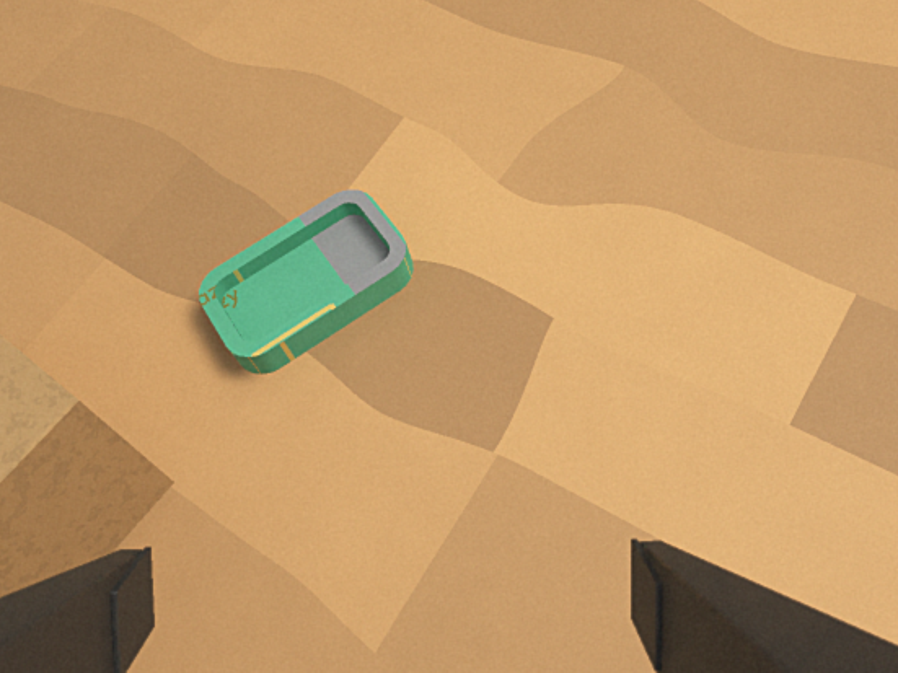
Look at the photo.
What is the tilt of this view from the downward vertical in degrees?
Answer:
30
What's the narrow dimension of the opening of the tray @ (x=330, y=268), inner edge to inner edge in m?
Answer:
0.032
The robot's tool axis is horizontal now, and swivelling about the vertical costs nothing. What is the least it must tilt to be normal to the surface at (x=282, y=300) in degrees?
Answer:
90
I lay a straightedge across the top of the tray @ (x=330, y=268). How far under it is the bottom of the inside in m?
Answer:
0.008
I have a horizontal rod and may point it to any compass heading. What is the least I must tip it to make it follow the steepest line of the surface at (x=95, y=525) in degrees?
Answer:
90
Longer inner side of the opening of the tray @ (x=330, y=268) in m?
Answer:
0.062
